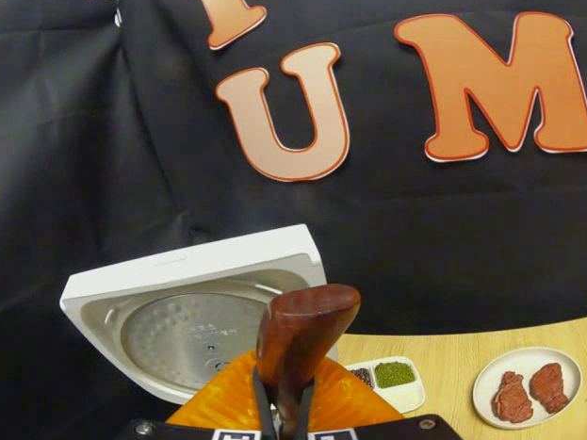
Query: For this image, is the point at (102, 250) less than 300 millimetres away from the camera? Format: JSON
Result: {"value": false}
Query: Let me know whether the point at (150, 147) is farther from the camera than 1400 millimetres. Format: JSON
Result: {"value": false}
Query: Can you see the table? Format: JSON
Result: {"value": true}
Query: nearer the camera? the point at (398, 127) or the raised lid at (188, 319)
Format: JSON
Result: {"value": "raised lid at (188, 319)"}
